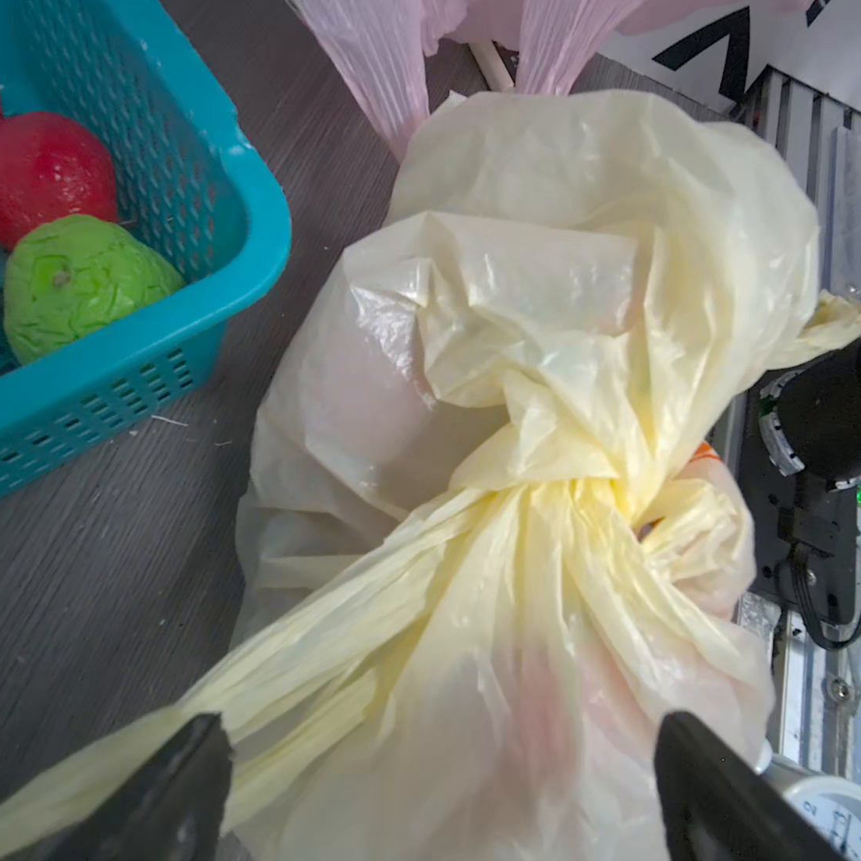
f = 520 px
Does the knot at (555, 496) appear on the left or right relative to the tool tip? right
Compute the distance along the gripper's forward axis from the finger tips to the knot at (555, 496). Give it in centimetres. 4 centimetres
